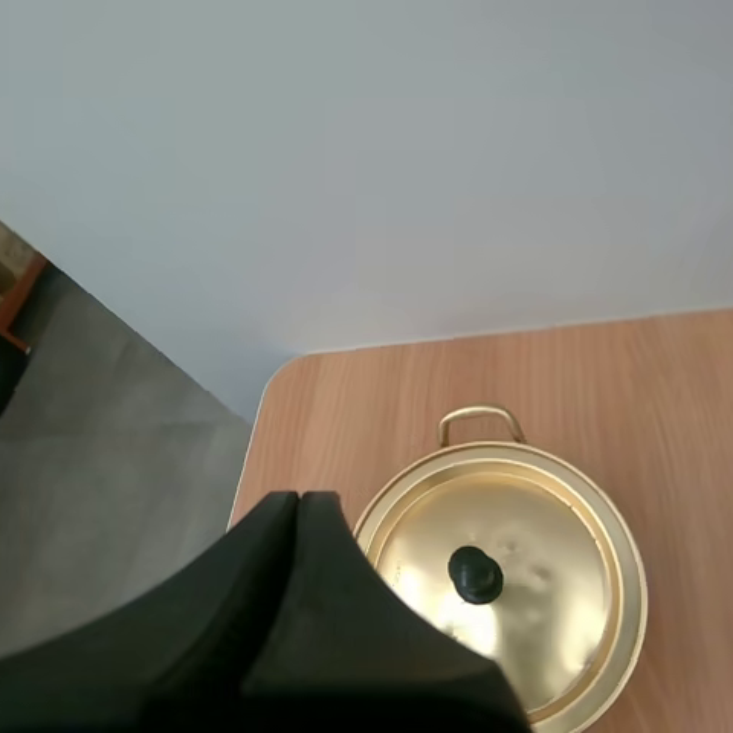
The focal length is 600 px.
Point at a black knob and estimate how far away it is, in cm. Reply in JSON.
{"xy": [477, 573], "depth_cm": 31.0}
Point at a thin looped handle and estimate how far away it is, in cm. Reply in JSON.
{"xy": [481, 411], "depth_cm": 47.3}
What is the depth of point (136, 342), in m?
1.882
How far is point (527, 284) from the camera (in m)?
0.456
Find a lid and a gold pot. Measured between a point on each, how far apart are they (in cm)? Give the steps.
Lid: pixel (547, 527), depth ≈ 33.9 cm
Gold pot: pixel (634, 587), depth ≈ 30.4 cm
Offset in the image plane ≈ 4.1 cm
Depth offset = 33.9 - 30.4 = 3.5 cm
Straight-line distance = √(offset in the image plane² + depth offset²) = √(4.1² + 3.5²) = 5.4 cm
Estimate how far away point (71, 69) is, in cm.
33.5
